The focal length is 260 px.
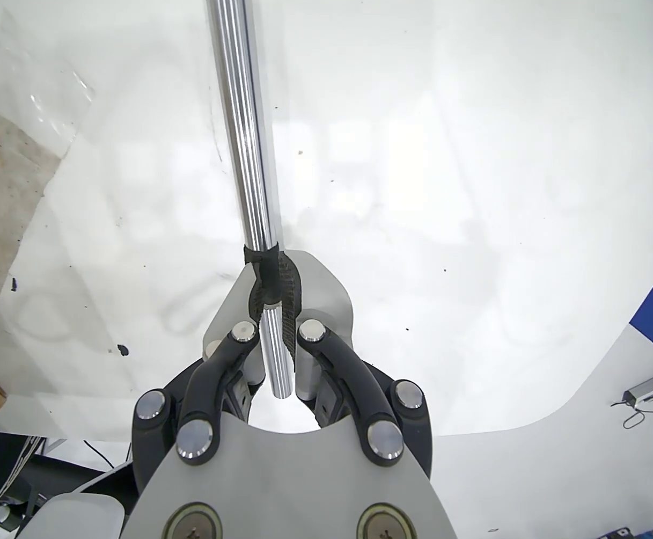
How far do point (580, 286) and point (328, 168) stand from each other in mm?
188

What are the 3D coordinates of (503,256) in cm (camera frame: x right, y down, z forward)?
(10.4, -0.7, 15.4)

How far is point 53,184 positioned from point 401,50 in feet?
0.572

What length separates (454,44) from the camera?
9.8 centimetres

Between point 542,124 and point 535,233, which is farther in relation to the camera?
point 535,233

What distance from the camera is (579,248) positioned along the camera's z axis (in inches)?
6.09

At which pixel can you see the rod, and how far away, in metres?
(242, 121), 0.098 metres

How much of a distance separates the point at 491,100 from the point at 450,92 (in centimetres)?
2.0

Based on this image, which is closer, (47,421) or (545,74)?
(545,74)

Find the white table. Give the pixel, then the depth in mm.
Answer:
(460, 175), 127 mm

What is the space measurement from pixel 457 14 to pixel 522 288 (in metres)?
0.154

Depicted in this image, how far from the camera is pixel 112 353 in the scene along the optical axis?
0.178m

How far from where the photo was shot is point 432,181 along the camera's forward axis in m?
0.128

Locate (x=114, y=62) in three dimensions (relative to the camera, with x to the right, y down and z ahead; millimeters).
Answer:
(-87, -85, 91)

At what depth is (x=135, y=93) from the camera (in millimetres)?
98

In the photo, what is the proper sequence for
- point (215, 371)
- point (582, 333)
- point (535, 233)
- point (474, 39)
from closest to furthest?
1. point (215, 371)
2. point (474, 39)
3. point (535, 233)
4. point (582, 333)

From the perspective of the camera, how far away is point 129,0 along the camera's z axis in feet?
0.264

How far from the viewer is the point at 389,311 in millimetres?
171

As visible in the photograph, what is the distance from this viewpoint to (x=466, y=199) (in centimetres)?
13.4
